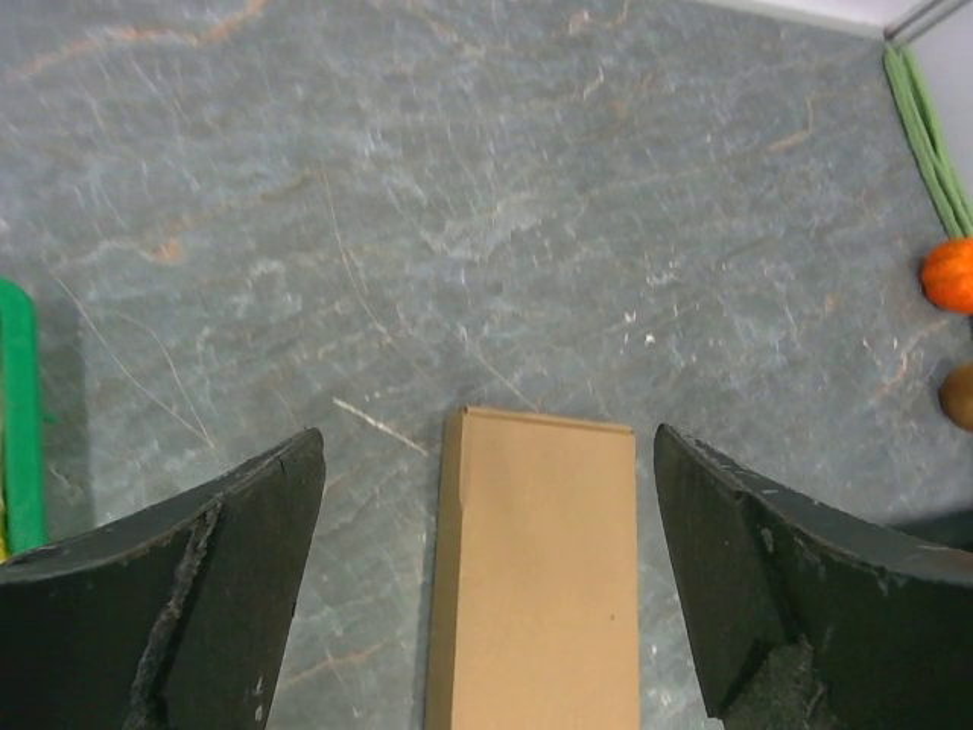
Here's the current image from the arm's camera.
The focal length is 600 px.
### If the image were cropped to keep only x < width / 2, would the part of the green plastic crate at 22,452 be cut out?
no

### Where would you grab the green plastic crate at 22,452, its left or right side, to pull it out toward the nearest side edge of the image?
left

